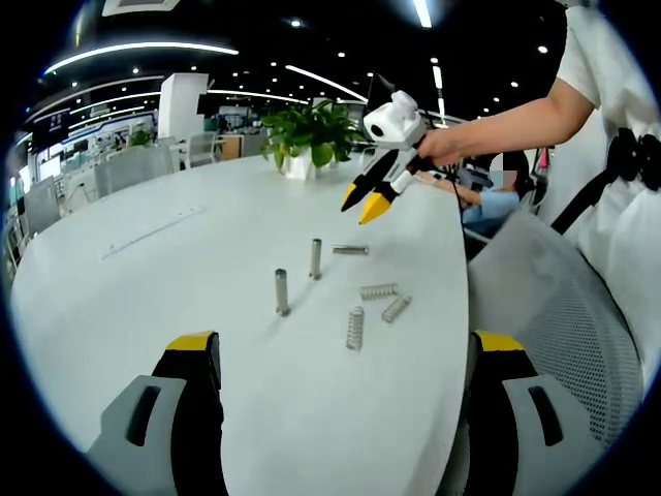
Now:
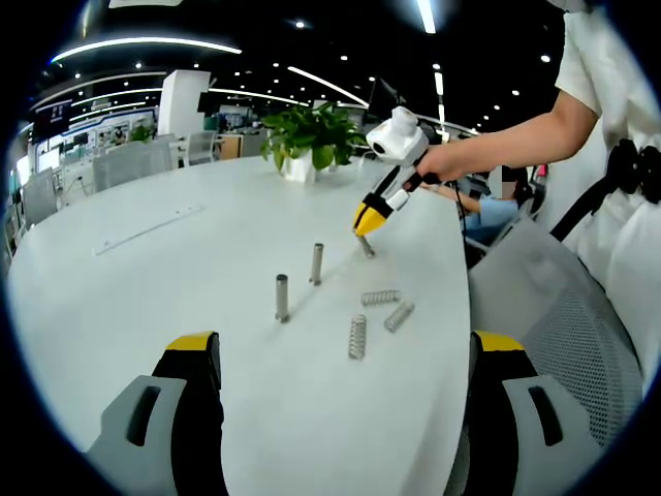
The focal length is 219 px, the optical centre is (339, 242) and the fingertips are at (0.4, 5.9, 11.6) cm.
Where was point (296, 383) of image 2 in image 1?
[296, 375]
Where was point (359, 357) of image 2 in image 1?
[356, 348]
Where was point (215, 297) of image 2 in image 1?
[217, 295]
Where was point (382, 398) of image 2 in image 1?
[380, 389]
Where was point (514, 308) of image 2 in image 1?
[513, 300]
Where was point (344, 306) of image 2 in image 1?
[342, 299]
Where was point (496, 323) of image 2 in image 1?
[495, 316]
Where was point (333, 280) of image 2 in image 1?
[331, 274]
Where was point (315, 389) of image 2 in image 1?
[314, 380]
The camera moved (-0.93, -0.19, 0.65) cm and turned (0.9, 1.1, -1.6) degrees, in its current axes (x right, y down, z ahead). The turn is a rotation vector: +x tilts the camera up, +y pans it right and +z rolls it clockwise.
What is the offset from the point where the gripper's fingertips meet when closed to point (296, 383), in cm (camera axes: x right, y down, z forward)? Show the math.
In image 1: (296, 375)
Lens distortion: too large to triangulate
Depth by eye ≈ 16.2 cm
Right of the camera ≈ -3.8 cm
Down from the camera ≈ 12.5 cm
From the fingertips = (right, down, depth) - fingertips = (-3.8, 12.5, 16.2) - (0.4, 5.9, 11.6) = (-4.2, 6.6, 4.6) cm
If I closed now, would that point be between the fingertips? no
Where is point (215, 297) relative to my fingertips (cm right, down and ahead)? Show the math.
In image 1: (217, 295)
Lens distortion: too large to triangulate
Depth by eye ≈ 23.1 cm
Right of the camera ≈ -15.2 cm
Down from the camera ≈ 6.7 cm
From the fingertips = (right, down, depth) - fingertips = (-15.2, 6.7, 23.1) - (0.4, 5.9, 11.6) = (-15.6, 0.8, 11.5) cm
If I closed now, would that point be between the fingertips? no
